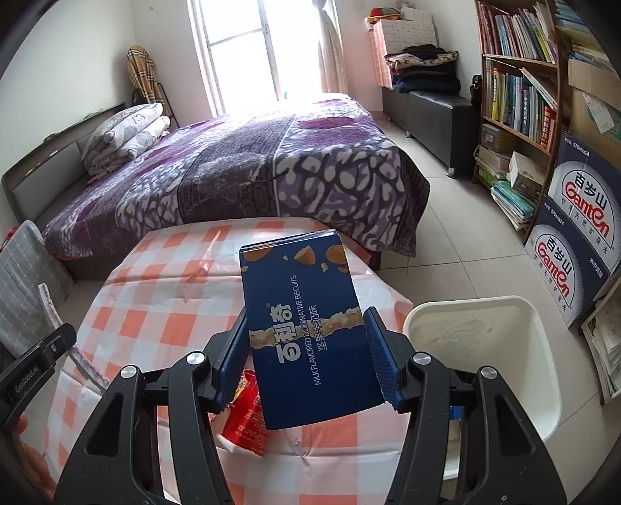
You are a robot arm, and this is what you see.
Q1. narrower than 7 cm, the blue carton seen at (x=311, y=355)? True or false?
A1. true

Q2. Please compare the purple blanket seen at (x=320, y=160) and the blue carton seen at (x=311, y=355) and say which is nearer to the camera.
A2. blue carton

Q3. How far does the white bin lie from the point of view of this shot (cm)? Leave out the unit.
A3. 28

